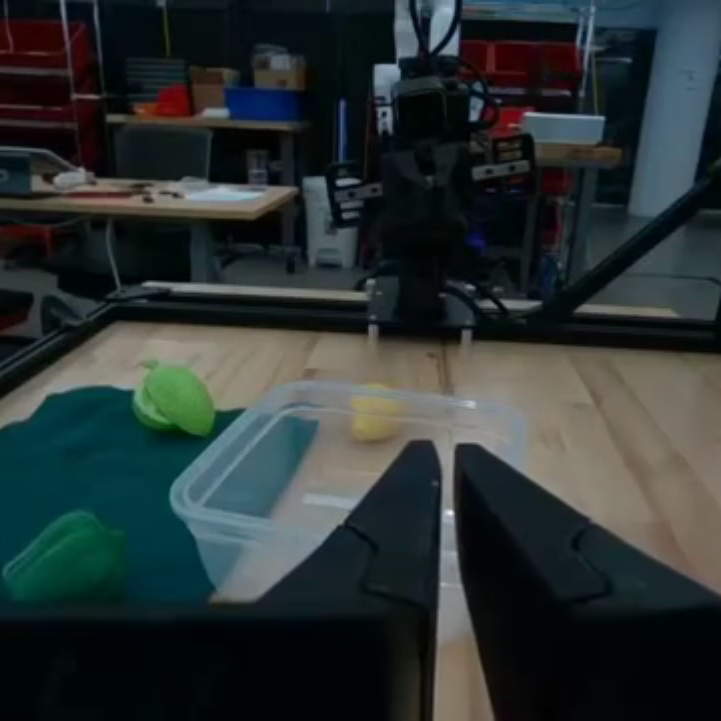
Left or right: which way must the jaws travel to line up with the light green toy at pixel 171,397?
To line up with the light green toy at pixel 171,397, the gripper must shift left.
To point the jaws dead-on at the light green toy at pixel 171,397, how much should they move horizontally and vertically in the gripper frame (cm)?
In the gripper's own frame, pointing the fingers straight at the light green toy at pixel 171,397 calls for a shift of 17.8 centimeters left and 13.8 centimeters down.
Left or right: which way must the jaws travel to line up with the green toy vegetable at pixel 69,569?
To line up with the green toy vegetable at pixel 69,569, the gripper must shift left.
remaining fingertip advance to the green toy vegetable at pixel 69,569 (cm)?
Measured along the approach axis, the fingertips are short of the green toy vegetable at pixel 69,569 by 16.3 centimeters.
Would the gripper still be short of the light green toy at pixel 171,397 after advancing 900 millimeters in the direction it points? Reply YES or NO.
NO.
